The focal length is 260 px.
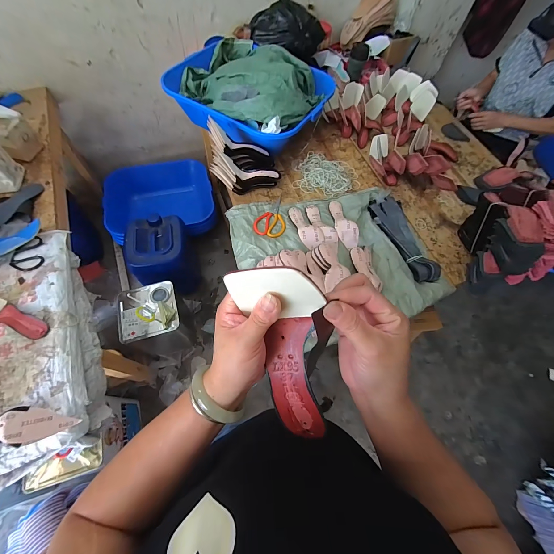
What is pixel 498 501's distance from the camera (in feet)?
3.871

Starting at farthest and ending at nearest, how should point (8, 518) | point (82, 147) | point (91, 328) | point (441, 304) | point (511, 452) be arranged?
point (441, 304) > point (82, 147) > point (511, 452) > point (8, 518) > point (91, 328)

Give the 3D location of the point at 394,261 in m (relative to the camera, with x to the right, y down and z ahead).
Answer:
(0.390, -0.051, 0.867)

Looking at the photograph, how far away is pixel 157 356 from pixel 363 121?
1477 millimetres

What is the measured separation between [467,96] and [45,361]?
1.915m

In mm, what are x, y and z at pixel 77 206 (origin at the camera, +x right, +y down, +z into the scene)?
(-1134, -402, 1480)

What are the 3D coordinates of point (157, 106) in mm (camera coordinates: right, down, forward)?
(-690, -983, 1500)

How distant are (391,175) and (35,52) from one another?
165.3 cm

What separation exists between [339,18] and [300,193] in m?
1.158

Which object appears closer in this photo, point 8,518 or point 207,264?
point 8,518

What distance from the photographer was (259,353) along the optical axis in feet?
0.790

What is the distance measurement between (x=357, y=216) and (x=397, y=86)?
75.8 cm

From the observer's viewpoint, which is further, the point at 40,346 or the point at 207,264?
the point at 207,264

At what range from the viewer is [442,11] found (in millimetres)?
1411

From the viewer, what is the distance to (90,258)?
1.589 m

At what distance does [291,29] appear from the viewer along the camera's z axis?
1.144m

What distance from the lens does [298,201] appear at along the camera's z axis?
101.3 centimetres

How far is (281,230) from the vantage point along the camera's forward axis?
3.034ft

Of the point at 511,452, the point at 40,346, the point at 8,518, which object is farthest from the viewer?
the point at 511,452

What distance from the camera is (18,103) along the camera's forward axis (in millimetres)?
1193

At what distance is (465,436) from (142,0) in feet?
8.353

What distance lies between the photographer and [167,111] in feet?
5.036

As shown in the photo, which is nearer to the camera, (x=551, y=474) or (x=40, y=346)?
(x=40, y=346)
